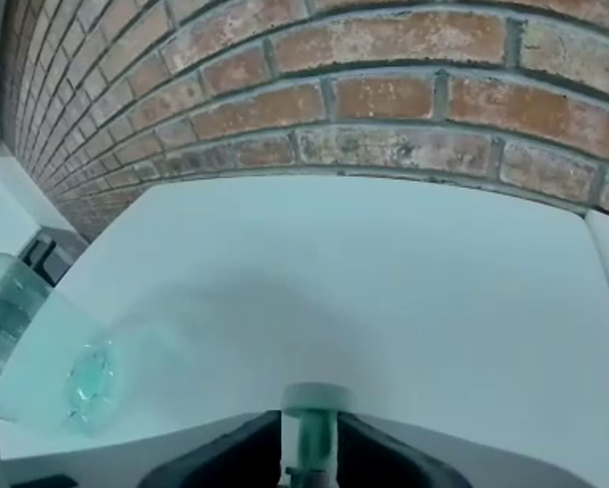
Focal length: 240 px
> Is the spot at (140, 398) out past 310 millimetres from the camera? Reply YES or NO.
NO.
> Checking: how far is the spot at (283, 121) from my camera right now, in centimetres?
31.2 centimetres.
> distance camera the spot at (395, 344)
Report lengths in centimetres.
14.5 centimetres.
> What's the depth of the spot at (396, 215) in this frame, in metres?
0.244 metres.
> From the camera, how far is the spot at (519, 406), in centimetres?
9.1 centimetres.
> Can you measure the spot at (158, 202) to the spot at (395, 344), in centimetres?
50.1 centimetres.
